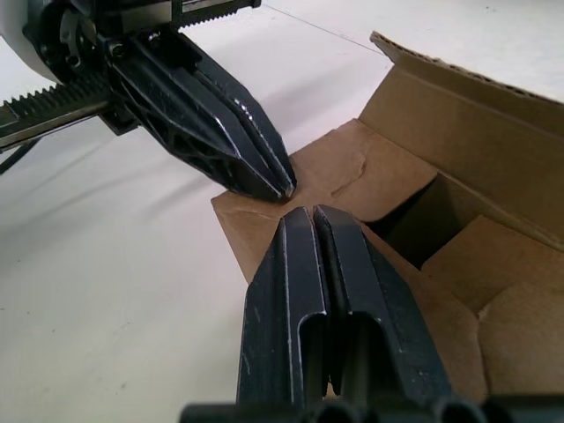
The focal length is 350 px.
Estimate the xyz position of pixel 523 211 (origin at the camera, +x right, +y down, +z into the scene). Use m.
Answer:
(0.068, 0.001, 0.095)

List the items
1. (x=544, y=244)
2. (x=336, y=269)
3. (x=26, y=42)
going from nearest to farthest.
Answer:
(x=336, y=269)
(x=544, y=244)
(x=26, y=42)

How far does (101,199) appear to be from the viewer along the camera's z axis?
22.9 centimetres

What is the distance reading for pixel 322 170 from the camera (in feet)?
0.413

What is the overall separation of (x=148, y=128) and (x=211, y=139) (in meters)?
0.030

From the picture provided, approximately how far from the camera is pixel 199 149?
11.1 cm

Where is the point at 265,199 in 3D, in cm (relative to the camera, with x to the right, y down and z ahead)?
(-0.5, -0.3, 11.7)

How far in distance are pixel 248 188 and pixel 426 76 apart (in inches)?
2.64

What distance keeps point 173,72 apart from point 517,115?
3.97 inches

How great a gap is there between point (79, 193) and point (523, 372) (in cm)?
25.5

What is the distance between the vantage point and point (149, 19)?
0.118m

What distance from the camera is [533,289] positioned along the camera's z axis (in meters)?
0.084

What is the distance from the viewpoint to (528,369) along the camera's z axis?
7.1 cm

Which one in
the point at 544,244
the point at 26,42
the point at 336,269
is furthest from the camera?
the point at 26,42

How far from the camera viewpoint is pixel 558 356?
2.85 inches

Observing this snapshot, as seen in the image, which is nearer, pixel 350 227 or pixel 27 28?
pixel 350 227

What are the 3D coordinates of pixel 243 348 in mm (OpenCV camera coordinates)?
(-6, 24, 58)

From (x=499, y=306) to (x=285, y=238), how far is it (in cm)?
5.6

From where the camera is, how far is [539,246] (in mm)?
91

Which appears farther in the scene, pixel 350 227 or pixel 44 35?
pixel 44 35

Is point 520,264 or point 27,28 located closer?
point 520,264

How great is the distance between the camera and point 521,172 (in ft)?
0.298

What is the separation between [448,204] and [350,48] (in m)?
0.270
